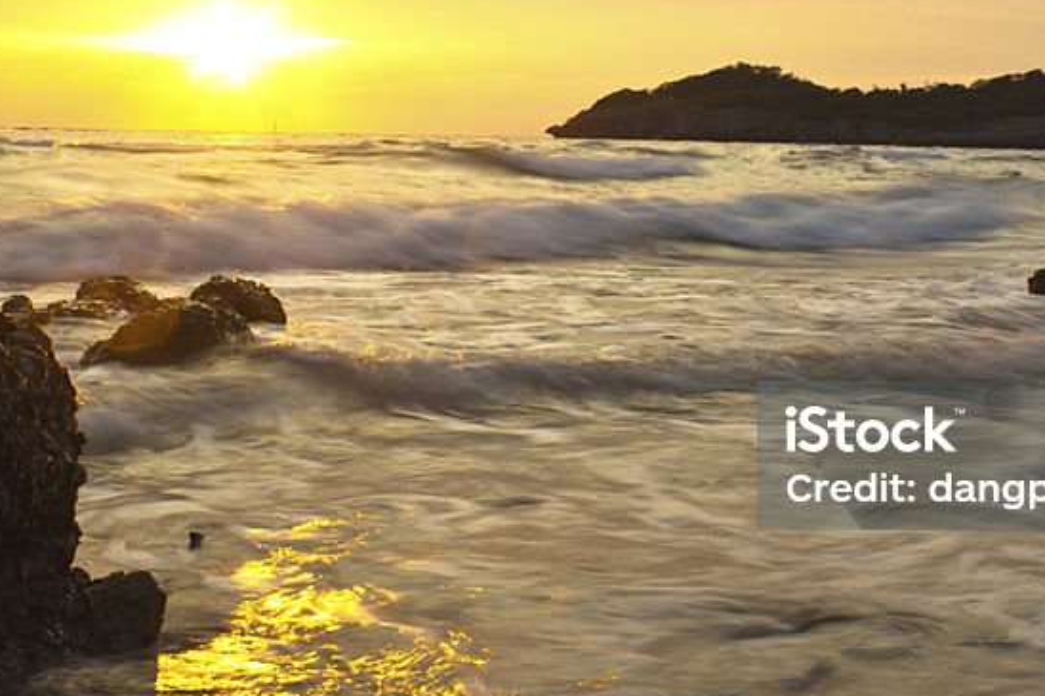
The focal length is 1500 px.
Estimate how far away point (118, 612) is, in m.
4.273
